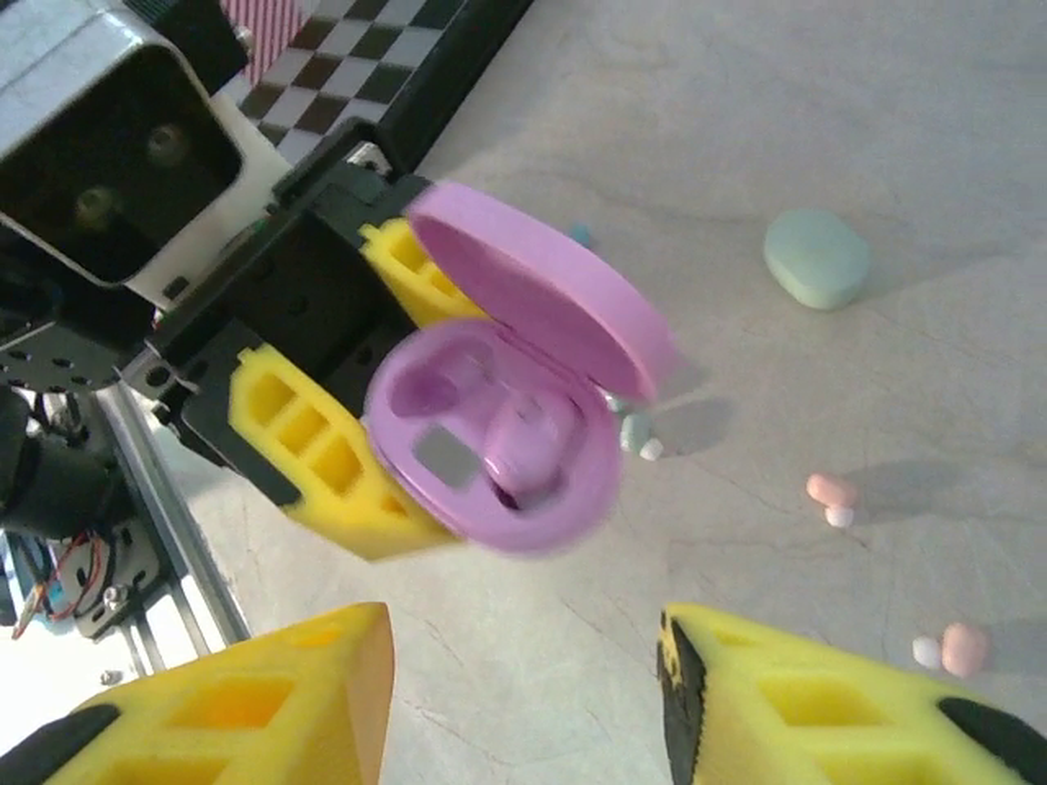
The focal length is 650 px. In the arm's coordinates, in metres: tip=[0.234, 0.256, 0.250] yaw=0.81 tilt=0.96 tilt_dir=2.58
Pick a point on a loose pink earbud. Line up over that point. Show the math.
Loose pink earbud: pixel (831, 491)
Where the gripper would land: (669, 694)
Error right in the picture ~ 0.086 m
Error up in the picture ~ 0.084 m
Picture right, in the arm's axes = (cos(yaw), sin(yaw)) = (cos(0.81), sin(0.81)) = (0.689, 0.724)
Picture up, in the arm's axes = (-sin(yaw), cos(yaw)) = (-0.724, 0.689)
Move = error right * picture right + error up * picture up = 0.086 * (0.689, 0.724) + 0.084 * (-0.724, 0.689) = (-0.002, 0.120) m
New position = tip + move = (0.234, 0.256) + (-0.002, 0.120) = (0.232, 0.376) m
Distance to move = sqrt((-0.002)**2 + 0.120**2) = 0.120 m
Lined up to begin with (within 0.02 m)? 0.120 >= 0.02, so no
